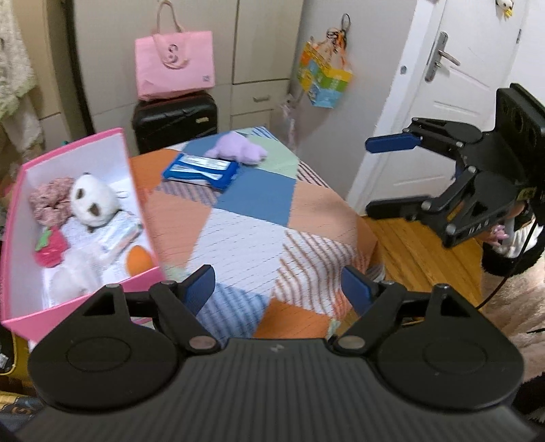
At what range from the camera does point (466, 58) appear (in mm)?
694

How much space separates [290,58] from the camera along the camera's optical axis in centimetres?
118.6

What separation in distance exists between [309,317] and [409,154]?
1026 mm

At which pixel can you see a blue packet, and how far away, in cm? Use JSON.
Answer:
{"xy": [201, 170], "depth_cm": 43.2}

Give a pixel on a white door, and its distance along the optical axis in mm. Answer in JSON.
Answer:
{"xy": [443, 85], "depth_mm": 793}

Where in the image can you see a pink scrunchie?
(51, 201)

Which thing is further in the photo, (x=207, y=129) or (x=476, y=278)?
(x=476, y=278)

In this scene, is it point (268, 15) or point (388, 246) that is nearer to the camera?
point (268, 15)

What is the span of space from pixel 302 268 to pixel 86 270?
301mm

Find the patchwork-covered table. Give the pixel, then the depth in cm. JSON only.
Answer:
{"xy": [266, 231], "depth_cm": 38.7}

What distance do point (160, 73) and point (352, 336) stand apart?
103.7 centimetres

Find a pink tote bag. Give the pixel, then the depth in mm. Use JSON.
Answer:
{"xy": [174, 65], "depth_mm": 815}

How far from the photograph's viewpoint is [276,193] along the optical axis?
444 millimetres

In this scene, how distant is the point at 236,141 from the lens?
1.581 feet

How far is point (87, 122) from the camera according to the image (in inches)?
37.36

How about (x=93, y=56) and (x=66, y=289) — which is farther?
(x=93, y=56)

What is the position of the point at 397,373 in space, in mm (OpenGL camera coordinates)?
(29, -39, -45)

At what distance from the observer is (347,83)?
908 millimetres

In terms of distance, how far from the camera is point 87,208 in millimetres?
298

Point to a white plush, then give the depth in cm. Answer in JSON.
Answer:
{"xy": [94, 201], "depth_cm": 30.4}

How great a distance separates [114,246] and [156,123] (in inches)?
28.29

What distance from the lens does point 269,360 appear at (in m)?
0.053

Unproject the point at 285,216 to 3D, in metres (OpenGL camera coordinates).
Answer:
(0.017, -0.011, -0.412)
